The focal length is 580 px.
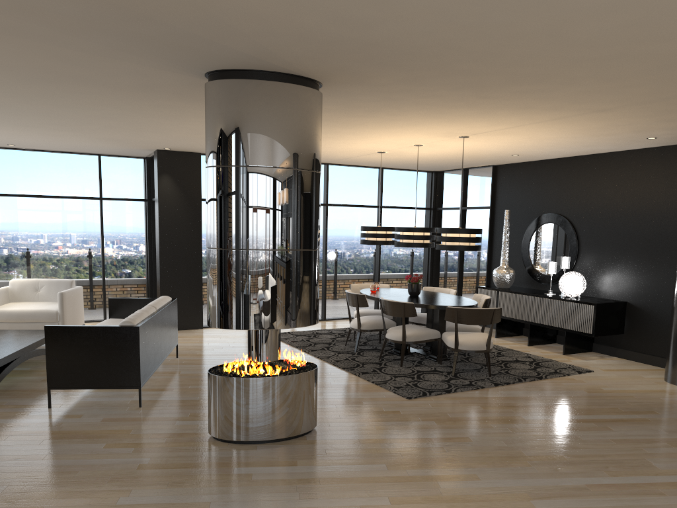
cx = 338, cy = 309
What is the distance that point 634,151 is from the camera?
296 inches

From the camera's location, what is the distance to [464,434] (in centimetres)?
480

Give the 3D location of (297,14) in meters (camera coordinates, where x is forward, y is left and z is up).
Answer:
(2.99, 0.21, 1.51)

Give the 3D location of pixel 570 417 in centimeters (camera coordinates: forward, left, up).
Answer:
(530, -210, -97)

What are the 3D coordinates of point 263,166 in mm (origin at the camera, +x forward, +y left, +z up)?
(4170, 536, 1026)

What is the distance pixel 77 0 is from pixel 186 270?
20.9 ft

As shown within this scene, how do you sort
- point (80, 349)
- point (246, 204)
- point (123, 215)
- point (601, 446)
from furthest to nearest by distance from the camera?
point (123, 215), point (80, 349), point (601, 446), point (246, 204)

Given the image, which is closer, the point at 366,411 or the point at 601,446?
the point at 601,446

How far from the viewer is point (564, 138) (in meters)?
6.79

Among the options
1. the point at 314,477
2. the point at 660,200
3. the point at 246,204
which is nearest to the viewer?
the point at 314,477

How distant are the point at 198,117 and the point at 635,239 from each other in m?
5.63

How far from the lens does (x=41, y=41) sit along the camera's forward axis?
11.6 feet

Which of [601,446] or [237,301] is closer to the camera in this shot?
[237,301]

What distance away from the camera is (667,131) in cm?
620

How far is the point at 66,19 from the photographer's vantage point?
314cm

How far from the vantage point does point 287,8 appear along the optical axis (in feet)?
9.56

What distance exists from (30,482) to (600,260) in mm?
7279

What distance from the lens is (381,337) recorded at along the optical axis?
29.1ft

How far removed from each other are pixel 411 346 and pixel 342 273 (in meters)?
2.71

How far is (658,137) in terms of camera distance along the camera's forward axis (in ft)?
21.5

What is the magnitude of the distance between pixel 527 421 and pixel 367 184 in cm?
631

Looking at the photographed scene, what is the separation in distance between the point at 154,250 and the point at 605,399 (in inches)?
287

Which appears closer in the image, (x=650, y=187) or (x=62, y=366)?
(x=62, y=366)
